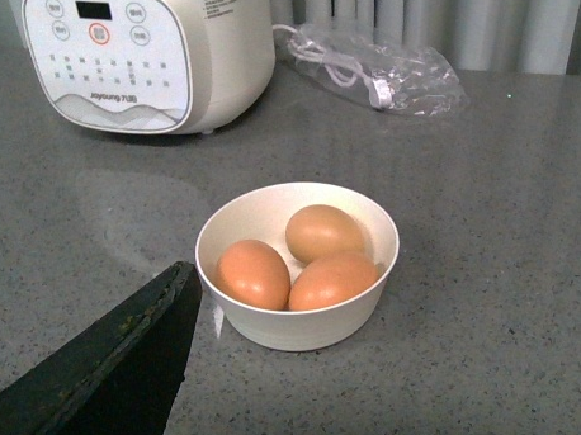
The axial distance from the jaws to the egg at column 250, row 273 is 13.9 centimeters.
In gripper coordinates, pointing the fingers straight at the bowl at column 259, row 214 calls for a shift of 7.4 centimeters left and 13.2 centimeters down.
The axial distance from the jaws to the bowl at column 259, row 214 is 20.4 centimeters.
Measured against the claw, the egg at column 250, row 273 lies left.
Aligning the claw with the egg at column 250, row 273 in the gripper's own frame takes 6.7 centimeters left and 12.5 centimeters down.
